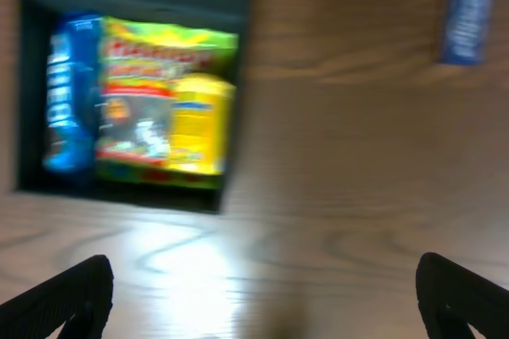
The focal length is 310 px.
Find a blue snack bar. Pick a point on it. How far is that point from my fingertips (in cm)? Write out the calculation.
Where the fingertips would meet: at (258, 278), depth ≈ 9.5 cm
Blue snack bar: at (73, 61), depth ≈ 30.9 cm
Ahead = object depth - fingertip depth = 30.9 - 9.5 = 21.4 cm
Right of the fingertips ≈ -18.6 cm
Down from the fingertips ≈ -13.7 cm
Straight-line distance = √(ahead² + right² + down²) = √(21.4² + (-18.6)² + (-13.7)²) = 31.5 cm
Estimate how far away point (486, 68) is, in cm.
37.2
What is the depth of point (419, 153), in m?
0.384
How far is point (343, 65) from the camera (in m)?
0.363
